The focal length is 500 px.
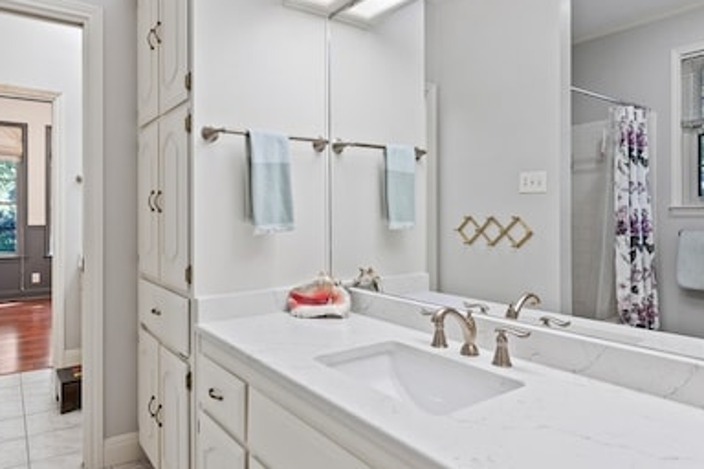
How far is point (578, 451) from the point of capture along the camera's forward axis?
819 millimetres

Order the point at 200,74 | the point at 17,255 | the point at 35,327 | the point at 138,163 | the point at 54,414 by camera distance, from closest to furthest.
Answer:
the point at 200,74 → the point at 138,163 → the point at 54,414 → the point at 35,327 → the point at 17,255

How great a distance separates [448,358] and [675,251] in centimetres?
57

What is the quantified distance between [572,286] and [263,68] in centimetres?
130

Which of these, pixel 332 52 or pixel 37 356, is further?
pixel 37 356

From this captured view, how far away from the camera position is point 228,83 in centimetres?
177

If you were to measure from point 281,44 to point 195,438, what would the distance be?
1.46 metres

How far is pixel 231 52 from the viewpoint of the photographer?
1783 millimetres

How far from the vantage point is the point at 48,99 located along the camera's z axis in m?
3.56

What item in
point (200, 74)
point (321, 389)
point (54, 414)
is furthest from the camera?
point (54, 414)

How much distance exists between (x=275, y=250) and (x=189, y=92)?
2.14 feet

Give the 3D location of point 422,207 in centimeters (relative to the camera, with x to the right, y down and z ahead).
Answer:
(23, -9, 169)

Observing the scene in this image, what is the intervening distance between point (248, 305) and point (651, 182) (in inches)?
50.8

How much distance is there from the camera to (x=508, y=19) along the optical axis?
53.5 inches

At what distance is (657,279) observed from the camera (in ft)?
3.66

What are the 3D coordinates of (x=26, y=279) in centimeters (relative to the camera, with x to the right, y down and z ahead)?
(-421, 56, 631)

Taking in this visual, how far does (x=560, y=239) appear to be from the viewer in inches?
50.6

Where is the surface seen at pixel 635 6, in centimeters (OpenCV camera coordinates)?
(61, -50, 110)

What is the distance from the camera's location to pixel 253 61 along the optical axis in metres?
1.84

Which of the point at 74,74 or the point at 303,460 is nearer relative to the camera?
the point at 303,460

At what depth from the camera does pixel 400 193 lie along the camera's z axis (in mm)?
1802

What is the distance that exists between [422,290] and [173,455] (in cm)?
113

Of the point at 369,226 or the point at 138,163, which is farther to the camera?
the point at 138,163
